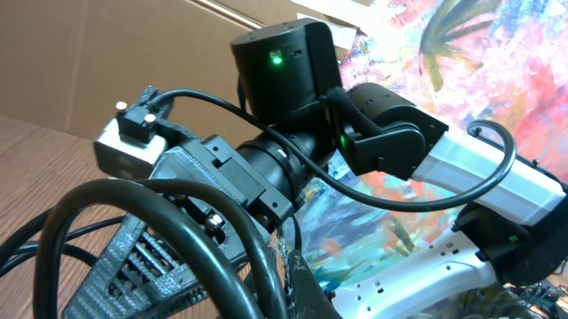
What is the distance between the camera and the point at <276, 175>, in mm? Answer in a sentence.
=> The estimated depth of the point at <276, 175> from the camera is 191 millimetres.
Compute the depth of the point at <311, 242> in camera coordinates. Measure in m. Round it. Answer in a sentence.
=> From the lens, the point at <311, 242> is about 1.08 metres away.
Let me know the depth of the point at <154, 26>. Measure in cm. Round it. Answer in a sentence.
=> Seen from the camera, the point at <154, 26> lies at a depth of 66 centimetres.
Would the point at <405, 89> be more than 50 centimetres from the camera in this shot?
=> Yes
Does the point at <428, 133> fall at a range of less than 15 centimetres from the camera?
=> No
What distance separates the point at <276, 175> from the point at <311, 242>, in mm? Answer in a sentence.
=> A straight line from the point at <276, 175> to the point at <311, 242> would be 948 millimetres long.
